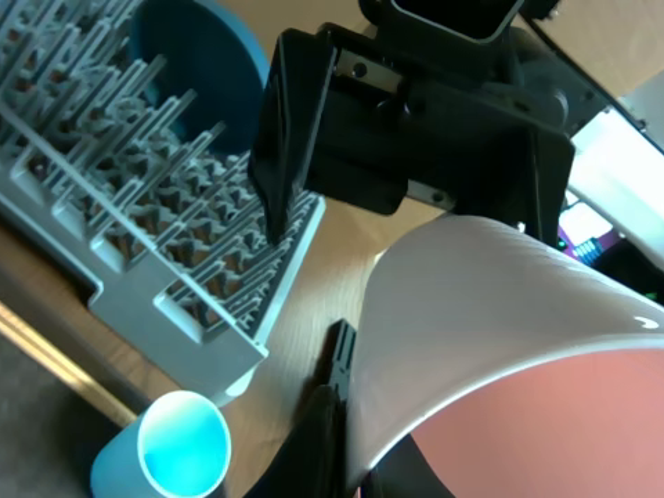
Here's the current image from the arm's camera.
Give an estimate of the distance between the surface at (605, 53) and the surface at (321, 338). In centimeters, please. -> Approximately 71.4 centimeters.
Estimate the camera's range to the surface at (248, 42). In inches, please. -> The surface at (248, 42) sits about 19.6 inches away.
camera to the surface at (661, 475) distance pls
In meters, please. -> It's about 0.094 meters away.
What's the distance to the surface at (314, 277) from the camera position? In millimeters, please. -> It's about 757 millimeters away.
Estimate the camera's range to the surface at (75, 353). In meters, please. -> It's roughly 0.382 meters from the lens.
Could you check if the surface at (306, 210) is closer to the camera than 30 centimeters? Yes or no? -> no
